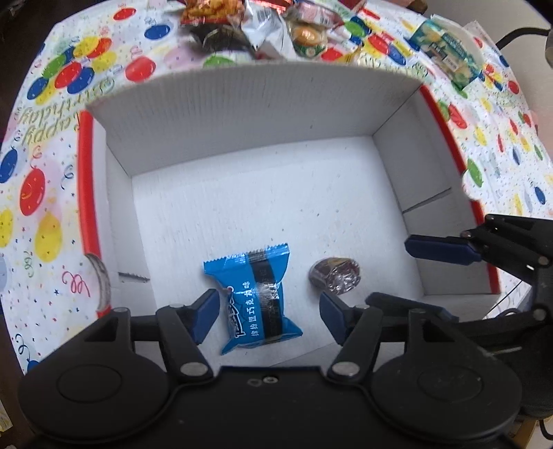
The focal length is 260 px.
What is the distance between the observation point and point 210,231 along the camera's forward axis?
0.733 feet

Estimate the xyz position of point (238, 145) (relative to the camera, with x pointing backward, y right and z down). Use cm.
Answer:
(-23.2, -3.1, -8.5)

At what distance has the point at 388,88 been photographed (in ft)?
0.625

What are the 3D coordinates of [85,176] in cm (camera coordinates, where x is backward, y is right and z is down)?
(-11.0, -10.0, -3.2)

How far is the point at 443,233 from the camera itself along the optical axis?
214 mm

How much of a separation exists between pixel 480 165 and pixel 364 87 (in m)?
0.328

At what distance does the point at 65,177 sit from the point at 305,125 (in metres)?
0.252

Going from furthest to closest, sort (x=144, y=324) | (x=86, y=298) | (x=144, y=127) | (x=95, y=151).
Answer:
(x=86, y=298), (x=144, y=127), (x=95, y=151), (x=144, y=324)

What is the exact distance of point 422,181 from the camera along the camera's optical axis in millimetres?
226

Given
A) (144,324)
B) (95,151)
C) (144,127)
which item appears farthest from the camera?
(144,127)

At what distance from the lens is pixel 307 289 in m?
0.232

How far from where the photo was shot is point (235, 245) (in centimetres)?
22.6

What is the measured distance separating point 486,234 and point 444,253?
3.5cm

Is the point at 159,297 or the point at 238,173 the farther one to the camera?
the point at 238,173

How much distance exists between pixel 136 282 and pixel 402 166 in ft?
0.910

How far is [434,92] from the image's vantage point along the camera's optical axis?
0.338m

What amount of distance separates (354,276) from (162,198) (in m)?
0.183

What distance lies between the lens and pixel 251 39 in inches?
10.26

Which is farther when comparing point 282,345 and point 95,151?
point 282,345

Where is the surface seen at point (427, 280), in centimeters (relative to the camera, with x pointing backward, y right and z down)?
(-25.2, 17.7, 5.2)

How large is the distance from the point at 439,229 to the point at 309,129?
0.541 feet

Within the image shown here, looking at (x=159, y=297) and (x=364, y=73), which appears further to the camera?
(x=159, y=297)

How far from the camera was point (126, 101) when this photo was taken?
12.9 centimetres
